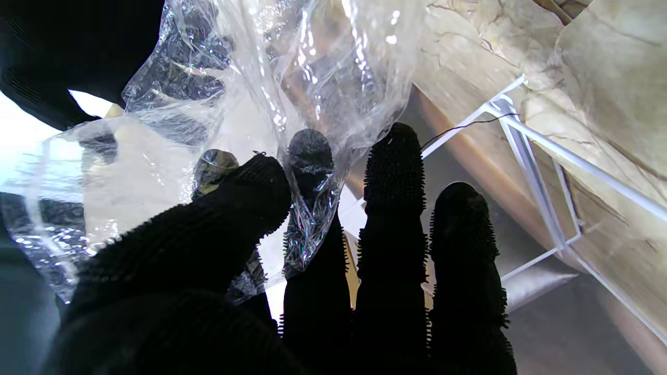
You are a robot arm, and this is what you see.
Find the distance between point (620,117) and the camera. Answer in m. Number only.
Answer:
0.125
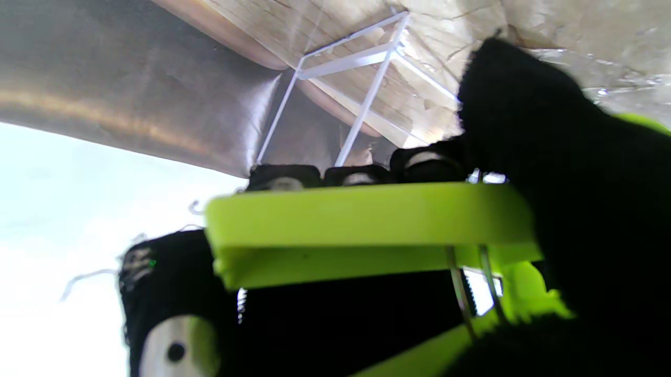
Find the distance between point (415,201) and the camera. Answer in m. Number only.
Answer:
0.066
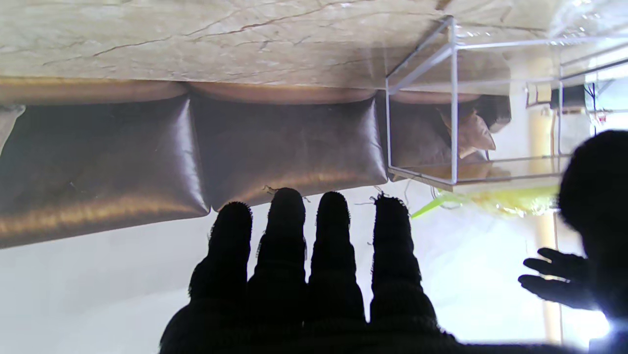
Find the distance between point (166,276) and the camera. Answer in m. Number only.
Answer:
0.402
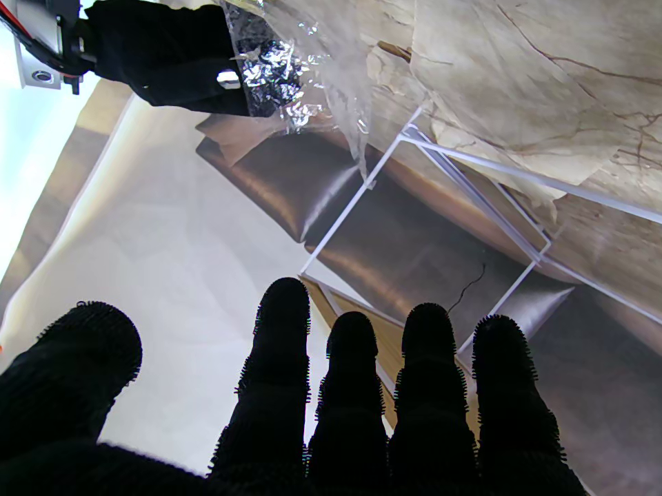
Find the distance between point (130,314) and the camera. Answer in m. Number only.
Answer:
0.839
